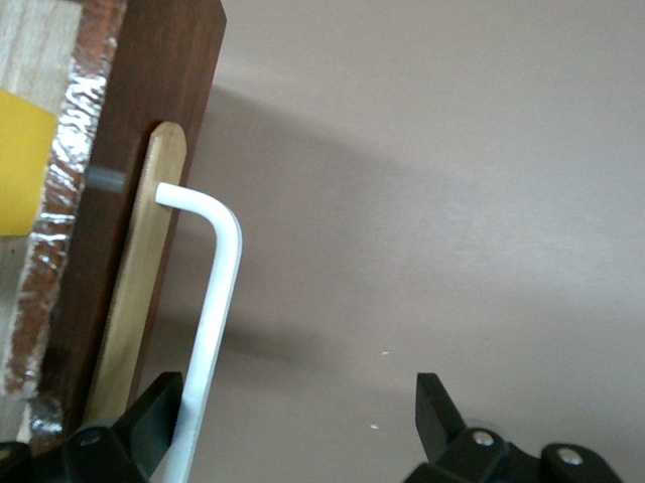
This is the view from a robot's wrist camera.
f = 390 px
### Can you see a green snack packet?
no

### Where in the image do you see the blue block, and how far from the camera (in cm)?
blue block not found

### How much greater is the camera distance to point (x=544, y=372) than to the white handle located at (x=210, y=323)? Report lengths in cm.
15

